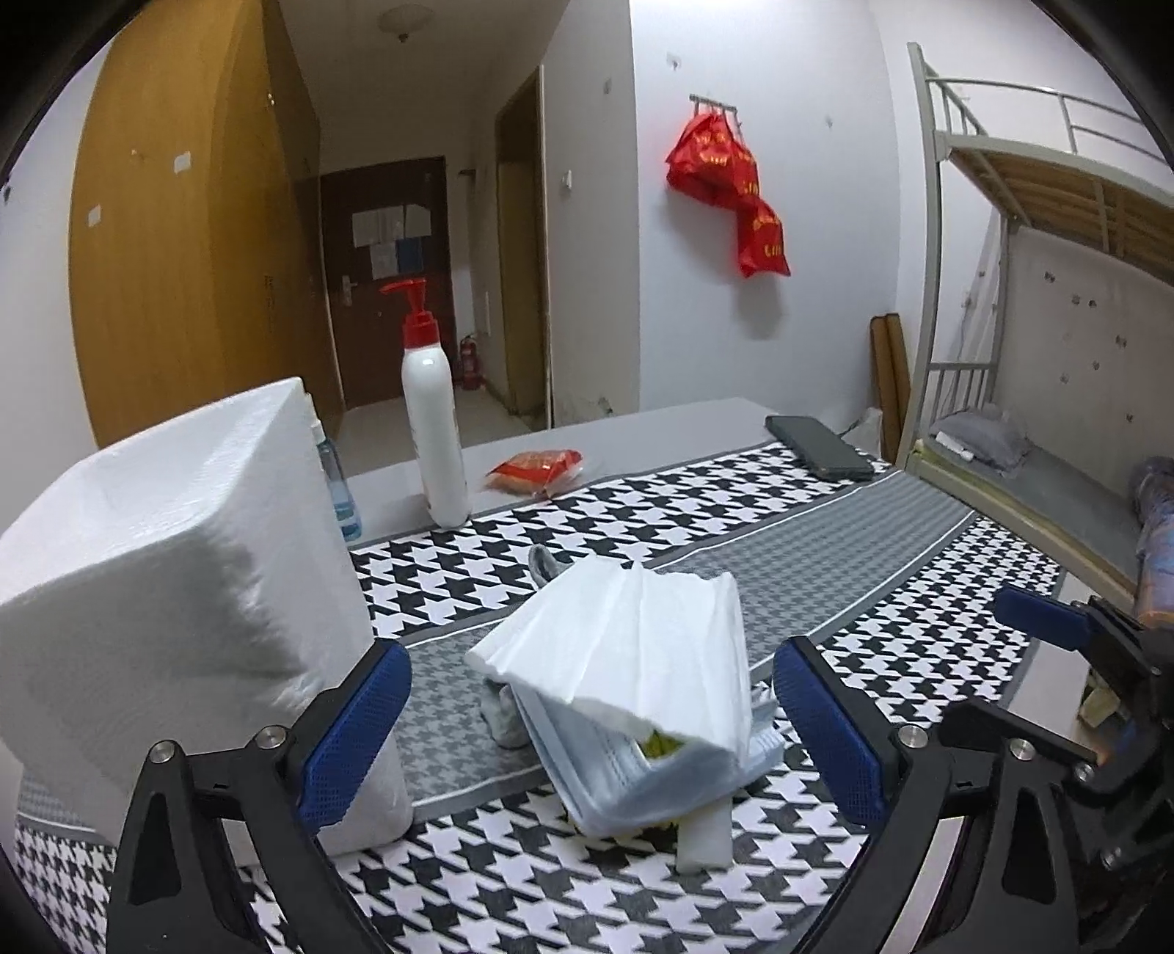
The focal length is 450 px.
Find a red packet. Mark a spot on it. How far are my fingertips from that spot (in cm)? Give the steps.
Where the fingertips would meet: at (589, 628), depth: about 13.1 cm
Red packet: at (536, 470), depth: about 40.3 cm
Ahead = object depth - fingertip depth = 40.3 - 13.1 = 27.2 cm
Right of the fingertips: about -4.8 cm
Down from the fingertips: about -7.1 cm
Distance = sqrt(ahead^2 + right^2 + down^2) = sqrt(27.2^2 + (-4.8)^2 + (-7.1)^2) = 28.5 cm
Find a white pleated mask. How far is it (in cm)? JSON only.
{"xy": [632, 654], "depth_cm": 15.1}
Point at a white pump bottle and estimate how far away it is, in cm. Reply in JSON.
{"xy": [434, 434], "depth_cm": 32.2}
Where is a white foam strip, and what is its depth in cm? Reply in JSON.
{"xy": [703, 837], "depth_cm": 14.2}
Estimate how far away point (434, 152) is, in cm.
264.2
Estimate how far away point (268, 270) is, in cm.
134.8
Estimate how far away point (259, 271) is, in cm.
123.7
